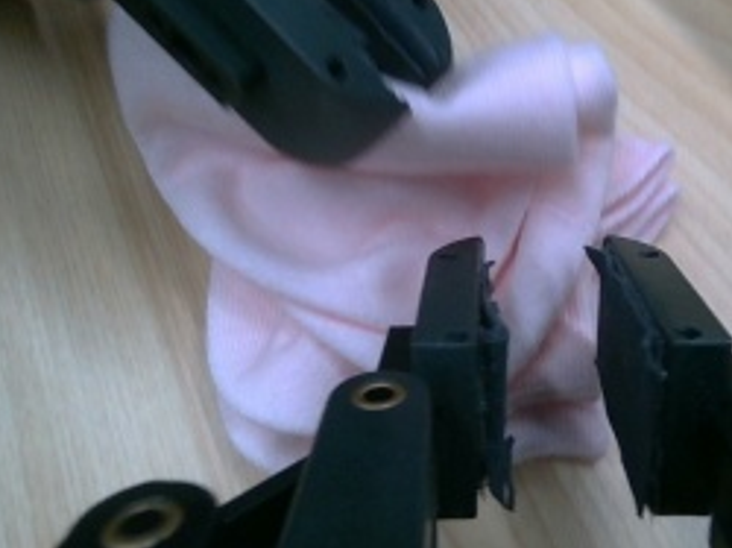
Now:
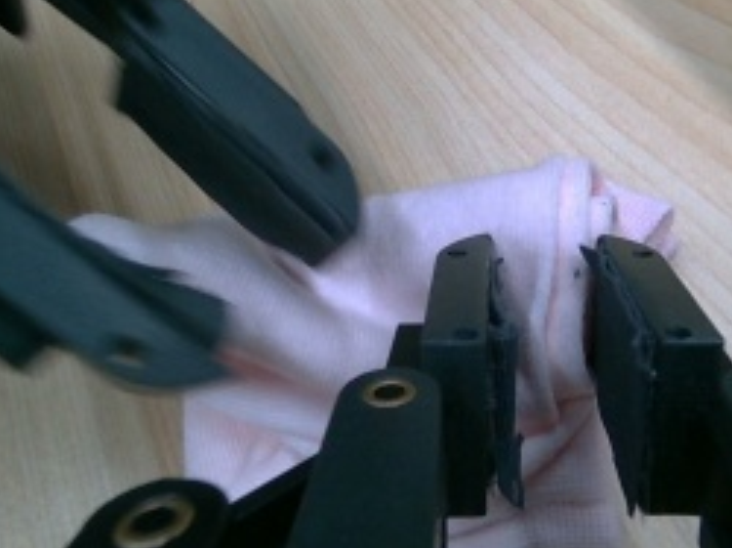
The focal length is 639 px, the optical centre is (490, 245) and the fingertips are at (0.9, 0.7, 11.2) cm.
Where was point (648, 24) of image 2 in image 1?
out of view
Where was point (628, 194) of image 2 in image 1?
[628, 139]
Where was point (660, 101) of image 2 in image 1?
[664, 69]
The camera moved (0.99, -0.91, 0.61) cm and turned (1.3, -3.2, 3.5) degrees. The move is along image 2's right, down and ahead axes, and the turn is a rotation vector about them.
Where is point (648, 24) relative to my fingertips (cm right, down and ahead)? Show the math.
Same point in image 1: out of view, so can't triangulate
Depth ≈ 17.6 cm
Right of the camera = (x − centre x) × depth ÷ focal length = (648 − 490) × 17.6 ÷ 639 = 4.4 cm
Down from the camera = (y − centre y) × depth ÷ focal length = (24 − 245) × 17.6 ÷ 639 = -6.1 cm
Offset = (right, down, depth) − fingertips = (4.4, -6.1, 17.6) − (0.9, 0.7, 11.2) = (3.5, -6.8, 6.4) cm
Would closing now pinch that exact spot? no
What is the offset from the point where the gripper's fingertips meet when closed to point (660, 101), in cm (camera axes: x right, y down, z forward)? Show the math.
Same point in image 1: (664, 69)
Lens distortion: small
With the camera's turn undone = (664, 69) rotated by (-1.3, 3.2, -3.5) degrees = (691, 70)
Shift in x = 691 − 660 = 31 px
Pixels from centre = 691 − 490 = 201 px
Depth = (focal length × move right − pixels from centre × move ahead) ÷ shift = (639 × 0.99 − 201 × 0.61) ÷ 31 = (632.61 − 122.61) ÷ 31 = 510 ÷ 31 = 16.5 cm
Right of the camera = (x − centre x) × depth ÷ focal length = (660 − 490) × 16.5 ÷ 639 = 4.4 cm
Down from the camera = (y − centre y) × depth ÷ focal length = (101 − 245) × 16.5 ÷ 639 = -3.7 cm
Offset = (right, down, depth) − fingertips = (4.4, -3.7, 16.5) − (0.9, 0.7, 11.2) = (3.5, -4.4, 5.3) cm
Would closing now pinch that exact spot? no
